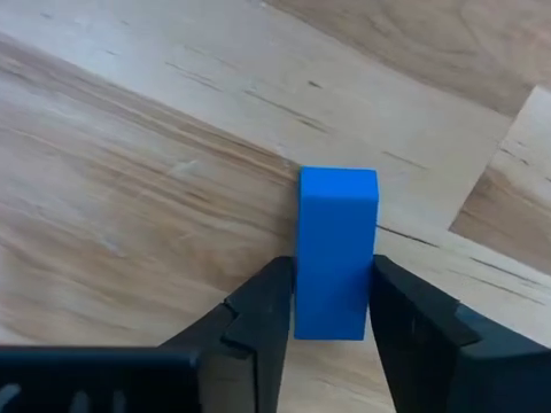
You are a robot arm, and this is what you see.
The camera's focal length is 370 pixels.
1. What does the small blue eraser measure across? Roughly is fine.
19 millimetres.
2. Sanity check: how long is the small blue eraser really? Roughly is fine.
47 millimetres.
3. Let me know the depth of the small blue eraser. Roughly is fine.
90 millimetres.
